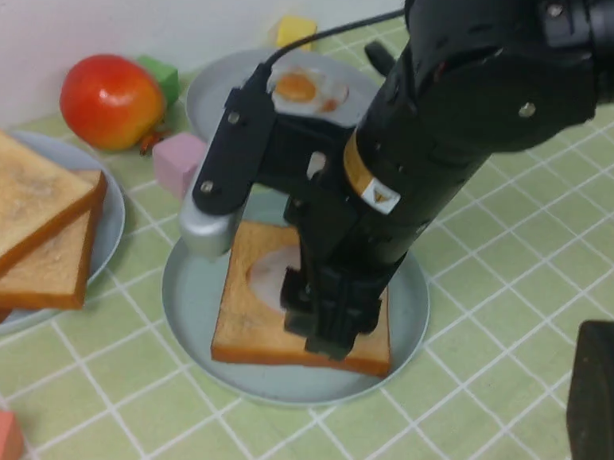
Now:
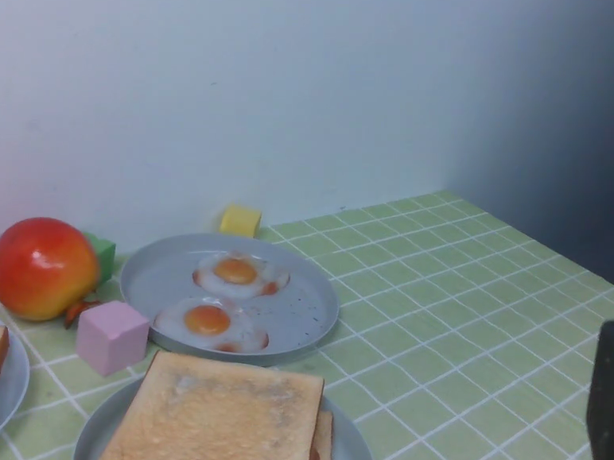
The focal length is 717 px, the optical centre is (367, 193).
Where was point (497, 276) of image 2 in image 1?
hidden
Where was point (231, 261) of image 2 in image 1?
[291, 77]
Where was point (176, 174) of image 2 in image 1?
out of view
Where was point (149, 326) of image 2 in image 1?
hidden
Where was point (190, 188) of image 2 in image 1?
[243, 3]
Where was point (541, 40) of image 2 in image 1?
out of view
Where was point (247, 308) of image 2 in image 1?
hidden
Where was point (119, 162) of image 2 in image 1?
out of view
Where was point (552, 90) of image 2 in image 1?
out of view
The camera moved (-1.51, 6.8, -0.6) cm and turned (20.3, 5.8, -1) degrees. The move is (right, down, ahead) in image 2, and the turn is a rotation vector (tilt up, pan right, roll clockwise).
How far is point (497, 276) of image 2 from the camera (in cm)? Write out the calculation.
Match in image 1: hidden, so can't triangulate
Estimated depth ≈ 89.9 cm
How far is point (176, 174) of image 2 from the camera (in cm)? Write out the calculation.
Match in image 1: out of view, so can't triangulate
Estimated depth ≈ 68.9 cm
